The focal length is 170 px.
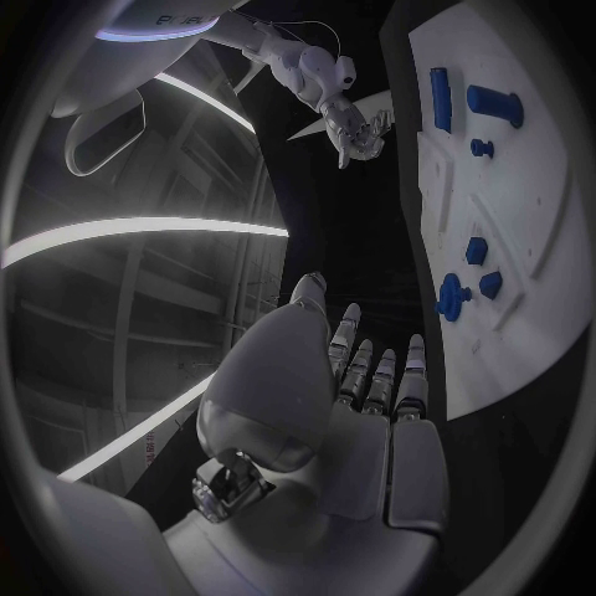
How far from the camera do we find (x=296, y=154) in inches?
48.82

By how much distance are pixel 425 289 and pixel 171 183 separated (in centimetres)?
292.4

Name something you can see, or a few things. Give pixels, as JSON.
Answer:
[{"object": "board", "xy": [546, 224]}, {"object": "knob", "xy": [452, 298]}]

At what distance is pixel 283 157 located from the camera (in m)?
1.31

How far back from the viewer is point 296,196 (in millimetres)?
1577

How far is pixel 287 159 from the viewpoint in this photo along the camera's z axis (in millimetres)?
1316

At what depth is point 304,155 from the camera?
3.974ft

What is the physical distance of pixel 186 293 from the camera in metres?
1.84

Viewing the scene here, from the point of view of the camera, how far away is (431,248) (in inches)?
11.12

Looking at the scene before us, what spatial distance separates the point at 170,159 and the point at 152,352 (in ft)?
7.28

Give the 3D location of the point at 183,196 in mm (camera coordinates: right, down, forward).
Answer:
(-1772, -1228, 1997)

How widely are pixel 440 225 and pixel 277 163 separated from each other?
1574mm

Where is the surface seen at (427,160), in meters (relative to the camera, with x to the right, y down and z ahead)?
(0.226, -0.195, 0.207)

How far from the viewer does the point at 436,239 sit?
250mm

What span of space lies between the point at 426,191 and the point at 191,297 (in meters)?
2.35
